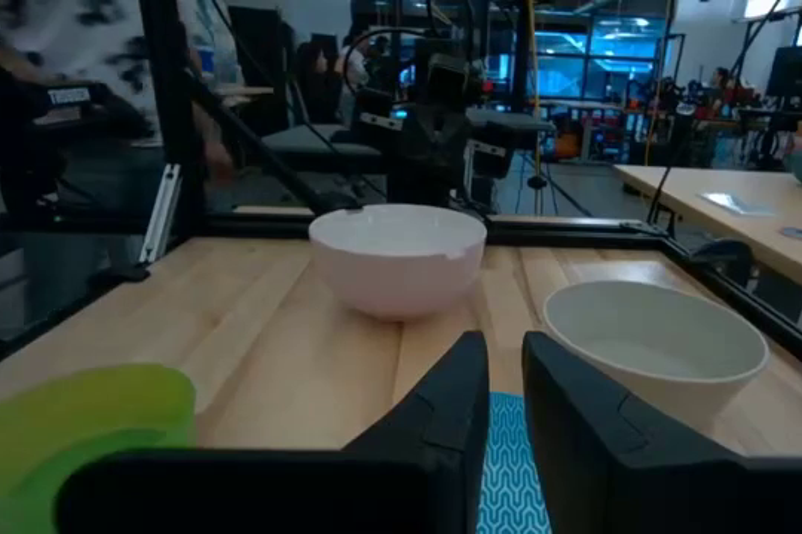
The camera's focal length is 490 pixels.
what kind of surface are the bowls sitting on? a light wooden tabletop
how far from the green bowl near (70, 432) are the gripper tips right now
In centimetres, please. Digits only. 34.7
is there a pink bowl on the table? yes, there's a pale pink bowl on the table.
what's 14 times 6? it's 84
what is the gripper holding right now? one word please nothing
